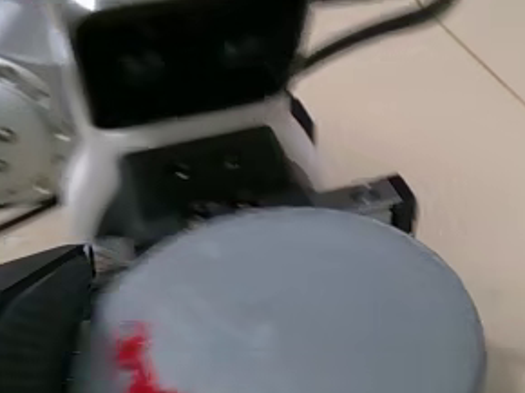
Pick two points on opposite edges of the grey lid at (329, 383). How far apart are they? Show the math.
True size ~ 4.6 cm
Edges: (84, 383), (482, 383)
Size in the image = 482 - 84 = 398 px
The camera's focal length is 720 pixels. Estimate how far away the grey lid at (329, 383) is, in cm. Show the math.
Depth = focal length * true size / size in the image = 720 * 4.6 / 398 = 8.3 cm
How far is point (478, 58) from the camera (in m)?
0.533
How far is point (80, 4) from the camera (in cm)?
10.6
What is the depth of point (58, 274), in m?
0.086
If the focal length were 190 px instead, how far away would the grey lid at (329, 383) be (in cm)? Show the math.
Depth = focal length * true size / size in the image = 190 * 4.6 / 398 = 2.2 cm
